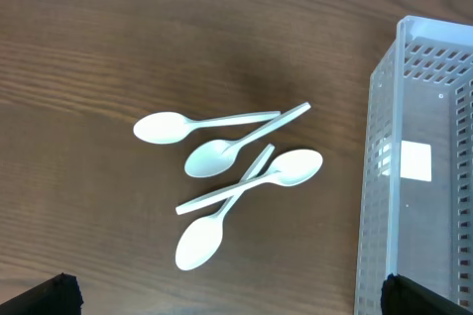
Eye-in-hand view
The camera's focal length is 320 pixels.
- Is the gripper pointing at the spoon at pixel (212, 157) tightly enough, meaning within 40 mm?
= nope
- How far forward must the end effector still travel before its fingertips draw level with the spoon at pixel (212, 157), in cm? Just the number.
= 25.8
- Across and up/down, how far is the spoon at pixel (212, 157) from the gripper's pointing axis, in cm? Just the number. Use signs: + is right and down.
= (-1.5, 6.4)
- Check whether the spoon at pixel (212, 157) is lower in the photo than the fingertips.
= nope
